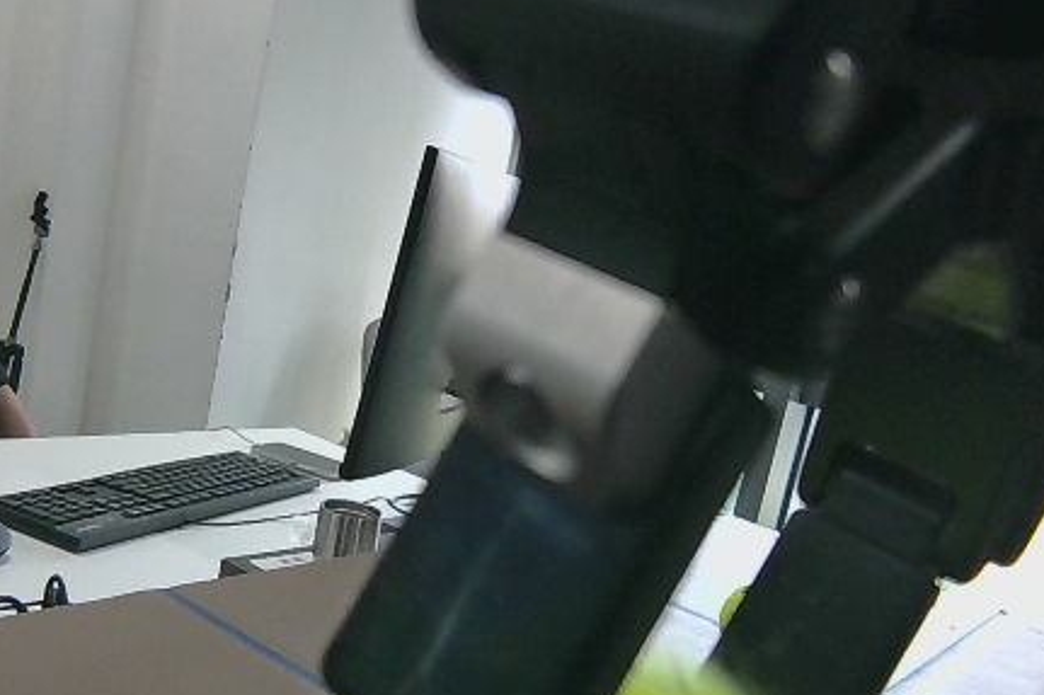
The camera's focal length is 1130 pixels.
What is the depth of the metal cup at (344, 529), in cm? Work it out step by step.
Actual span ≈ 5.6 cm
Edge pixels: (316, 529), (379, 529)
Span in pixels = 379 − 316 = 63 px
Distance = focal length × actual span / span in pixels = 1130 × 5.6 / 63 = 100.4 cm
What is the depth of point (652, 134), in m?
0.08
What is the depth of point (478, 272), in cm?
8.9
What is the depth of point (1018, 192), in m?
0.09
